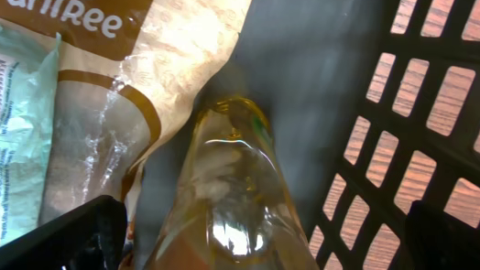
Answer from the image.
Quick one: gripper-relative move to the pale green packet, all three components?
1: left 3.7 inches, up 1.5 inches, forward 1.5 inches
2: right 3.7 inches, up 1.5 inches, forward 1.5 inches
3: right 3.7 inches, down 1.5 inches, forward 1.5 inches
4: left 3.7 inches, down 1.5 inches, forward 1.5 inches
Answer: 1: left 3.7 inches, up 1.5 inches, forward 1.5 inches
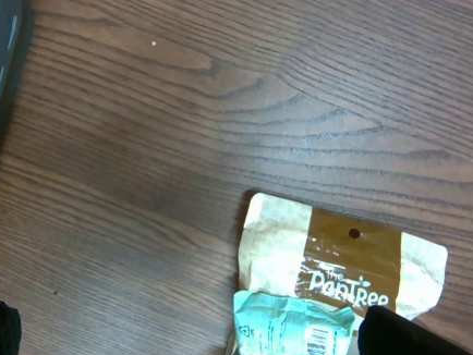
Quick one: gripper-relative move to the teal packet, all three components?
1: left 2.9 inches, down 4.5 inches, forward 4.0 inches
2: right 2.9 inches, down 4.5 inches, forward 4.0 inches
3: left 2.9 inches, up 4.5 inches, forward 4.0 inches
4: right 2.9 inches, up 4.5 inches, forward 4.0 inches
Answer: 2: right 2.9 inches, down 4.5 inches, forward 4.0 inches
